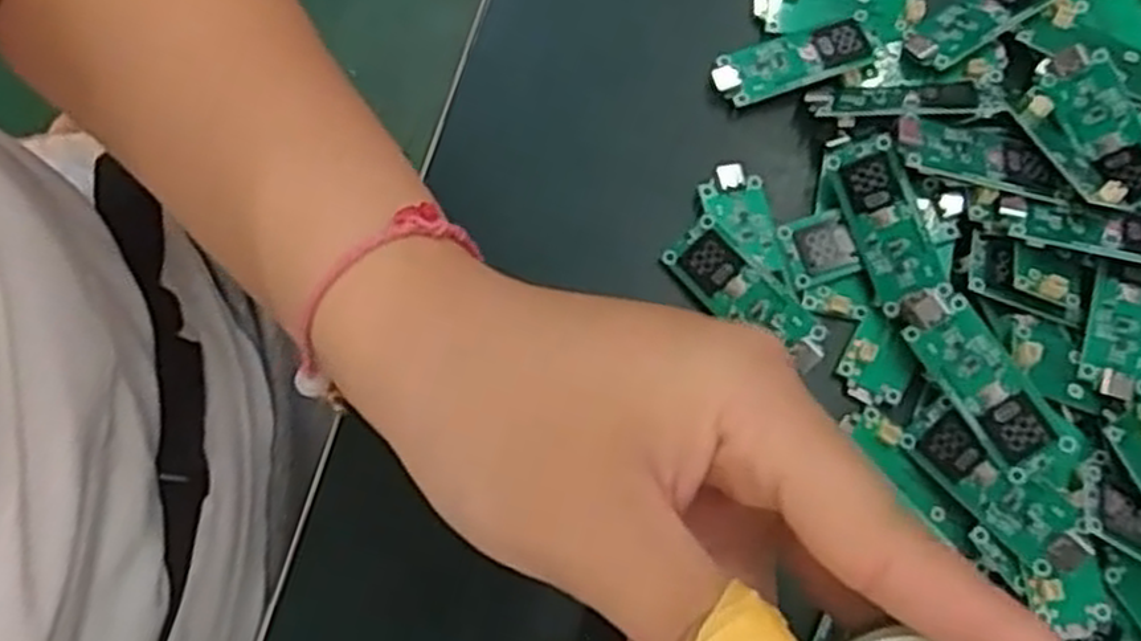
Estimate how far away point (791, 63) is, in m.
0.291
